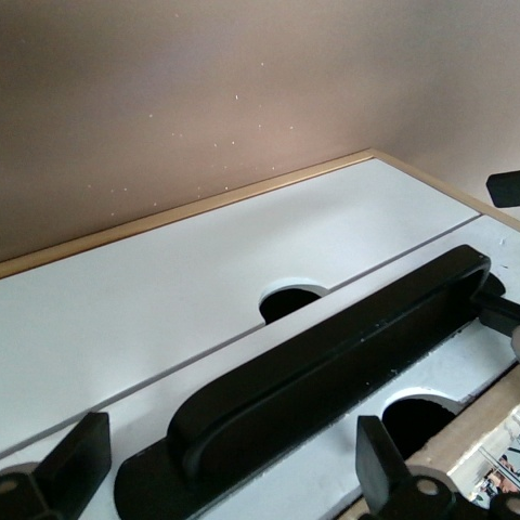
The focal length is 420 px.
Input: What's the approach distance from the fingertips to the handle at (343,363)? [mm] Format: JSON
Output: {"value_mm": 8}
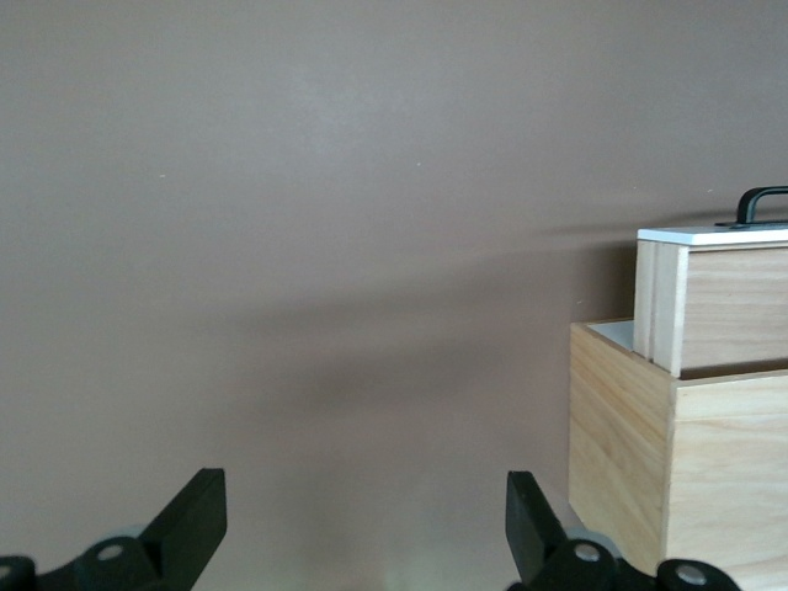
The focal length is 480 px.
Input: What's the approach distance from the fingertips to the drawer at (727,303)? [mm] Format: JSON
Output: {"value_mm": 293}
